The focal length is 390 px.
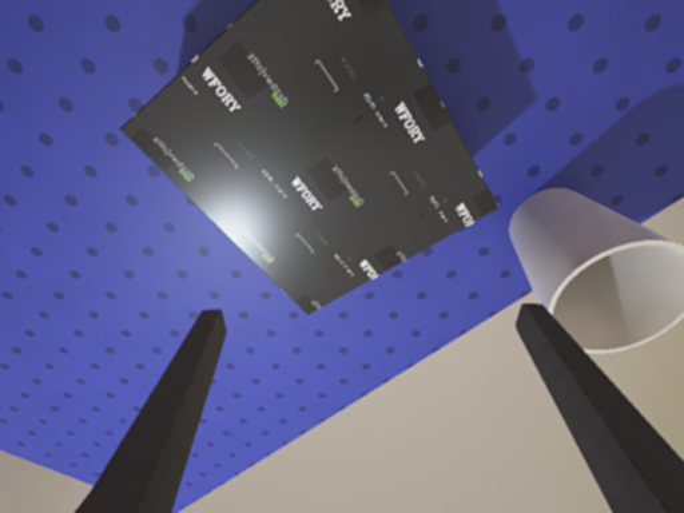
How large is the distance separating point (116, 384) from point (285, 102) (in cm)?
39.1

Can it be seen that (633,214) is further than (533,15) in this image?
Yes

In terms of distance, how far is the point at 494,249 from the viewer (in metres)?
0.334

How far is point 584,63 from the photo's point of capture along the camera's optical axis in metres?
0.255

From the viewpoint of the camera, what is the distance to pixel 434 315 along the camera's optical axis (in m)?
0.375

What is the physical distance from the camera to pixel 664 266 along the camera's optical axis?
0.808 ft

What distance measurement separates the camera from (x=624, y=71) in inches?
10.15

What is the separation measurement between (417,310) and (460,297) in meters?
0.042

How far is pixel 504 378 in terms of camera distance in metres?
1.766

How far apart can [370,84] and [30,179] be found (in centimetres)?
28.0

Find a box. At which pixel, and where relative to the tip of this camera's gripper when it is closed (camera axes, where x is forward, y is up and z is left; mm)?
(315, 144), offset (85, 79, 23)

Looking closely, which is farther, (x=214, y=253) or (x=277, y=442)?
(x=277, y=442)

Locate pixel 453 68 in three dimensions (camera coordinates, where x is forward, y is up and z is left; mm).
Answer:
(257, 125, -74)

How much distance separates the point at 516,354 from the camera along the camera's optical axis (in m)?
1.681

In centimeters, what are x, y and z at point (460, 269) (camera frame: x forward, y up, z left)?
(34.5, -1.1, -10.6)

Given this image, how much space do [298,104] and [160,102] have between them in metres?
0.070

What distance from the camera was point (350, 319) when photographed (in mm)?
378

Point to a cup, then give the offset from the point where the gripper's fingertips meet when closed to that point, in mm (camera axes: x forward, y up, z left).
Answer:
(608,287), offset (161, -4, -186)
